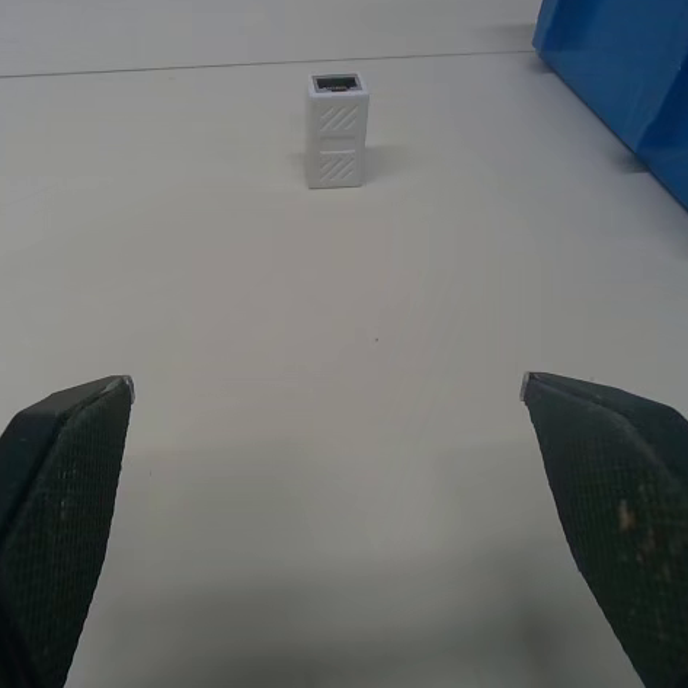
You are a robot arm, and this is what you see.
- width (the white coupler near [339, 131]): 2cm.
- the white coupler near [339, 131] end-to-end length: 4cm.
